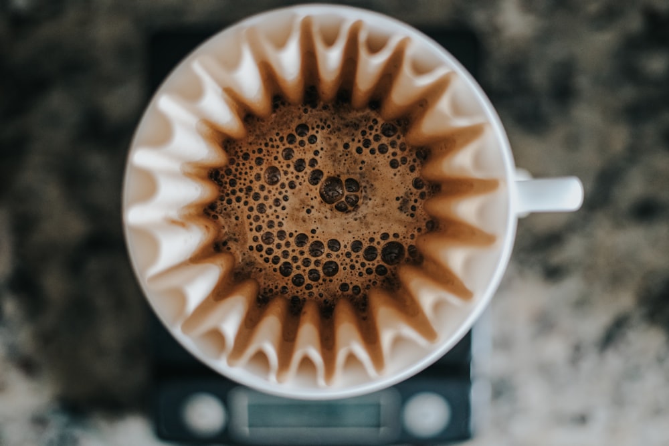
<question>How wide do my fingers need to spread to hold the mug handle @ (546, 194)? (in cm) Digits only.</question>
<answer>1.0</answer>
<question>For a 6cm opening, is the dark coffee liquid @ (320, 202) narrow enough?</question>
<answer>no</answer>
<question>need width of the scale button @ (426, 414)
(in cm) Digits only.</question>
<answer>1.8</answer>
<question>The scale button @ (426, 414) and the mug handle @ (546, 194): which one is nearer to the camera?</question>
<answer>mug handle</answer>
